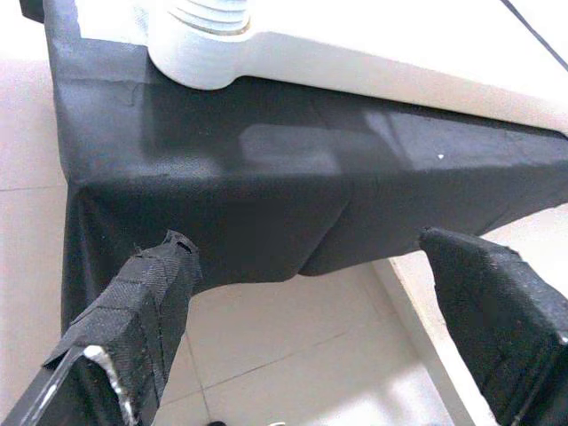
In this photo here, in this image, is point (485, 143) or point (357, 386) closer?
point (485, 143)

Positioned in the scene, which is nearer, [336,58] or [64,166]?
[64,166]

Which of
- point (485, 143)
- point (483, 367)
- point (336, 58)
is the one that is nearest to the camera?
point (483, 367)

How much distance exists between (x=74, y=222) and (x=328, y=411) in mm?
833

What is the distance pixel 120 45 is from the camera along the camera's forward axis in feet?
0.694

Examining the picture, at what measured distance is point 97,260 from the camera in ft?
0.632

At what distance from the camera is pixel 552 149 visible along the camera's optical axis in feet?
1.437

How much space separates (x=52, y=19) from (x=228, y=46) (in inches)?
4.15

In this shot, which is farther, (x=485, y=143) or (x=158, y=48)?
(x=485, y=143)

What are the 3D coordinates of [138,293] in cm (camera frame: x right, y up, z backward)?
(-2.9, -1.6, -6.9)

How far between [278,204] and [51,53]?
0.150 m

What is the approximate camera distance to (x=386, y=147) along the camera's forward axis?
0.278m

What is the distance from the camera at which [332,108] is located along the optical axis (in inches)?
10.66

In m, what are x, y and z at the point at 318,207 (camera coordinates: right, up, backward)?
(0.021, 0.004, -0.245)

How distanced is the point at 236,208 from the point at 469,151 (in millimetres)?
244

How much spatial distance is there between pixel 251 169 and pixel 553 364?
6.63 inches

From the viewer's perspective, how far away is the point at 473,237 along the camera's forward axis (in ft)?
0.300

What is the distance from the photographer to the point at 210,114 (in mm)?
214

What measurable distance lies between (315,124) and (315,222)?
0.069 metres

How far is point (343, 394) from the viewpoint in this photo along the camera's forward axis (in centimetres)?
87.5

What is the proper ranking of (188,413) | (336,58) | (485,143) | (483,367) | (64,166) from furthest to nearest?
(188,413) → (485,143) → (336,58) → (64,166) → (483,367)

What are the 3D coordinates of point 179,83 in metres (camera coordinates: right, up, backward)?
(-0.064, 0.077, -0.215)

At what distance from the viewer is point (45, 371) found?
5.7cm
